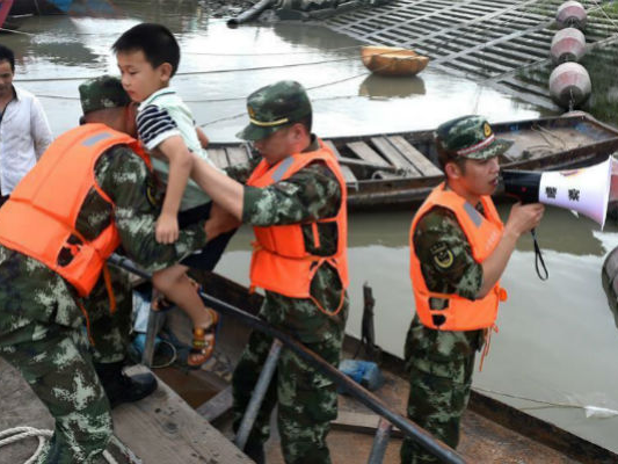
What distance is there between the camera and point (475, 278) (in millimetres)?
2827

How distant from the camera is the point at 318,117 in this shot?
636 inches

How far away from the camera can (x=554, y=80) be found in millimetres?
16362

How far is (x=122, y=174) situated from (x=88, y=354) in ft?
2.95

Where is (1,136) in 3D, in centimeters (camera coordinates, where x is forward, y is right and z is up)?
(519, -281, 87)

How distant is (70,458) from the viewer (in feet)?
8.30

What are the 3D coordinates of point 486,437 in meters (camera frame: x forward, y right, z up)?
(4.40, 1.33, -1.55)

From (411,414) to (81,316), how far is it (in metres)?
1.83

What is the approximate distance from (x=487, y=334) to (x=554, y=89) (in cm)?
1495

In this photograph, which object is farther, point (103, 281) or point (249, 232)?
point (249, 232)

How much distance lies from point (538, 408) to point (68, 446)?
5.25 metres

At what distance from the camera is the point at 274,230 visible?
2765 mm

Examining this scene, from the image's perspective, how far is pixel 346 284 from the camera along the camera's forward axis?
2990 mm

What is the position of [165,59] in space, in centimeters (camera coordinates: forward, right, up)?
(268, -67, 80)

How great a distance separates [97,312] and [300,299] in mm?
1181

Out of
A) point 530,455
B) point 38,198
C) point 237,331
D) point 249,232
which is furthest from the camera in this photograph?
point 249,232

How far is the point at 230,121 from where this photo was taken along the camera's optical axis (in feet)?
50.7

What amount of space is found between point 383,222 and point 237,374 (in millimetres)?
7167

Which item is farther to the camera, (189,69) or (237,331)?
(189,69)

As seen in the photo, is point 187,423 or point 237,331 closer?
point 187,423

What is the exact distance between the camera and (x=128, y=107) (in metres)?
2.74

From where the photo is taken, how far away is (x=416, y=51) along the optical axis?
75.7 feet

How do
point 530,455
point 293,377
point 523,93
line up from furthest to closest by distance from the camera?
point 523,93
point 530,455
point 293,377
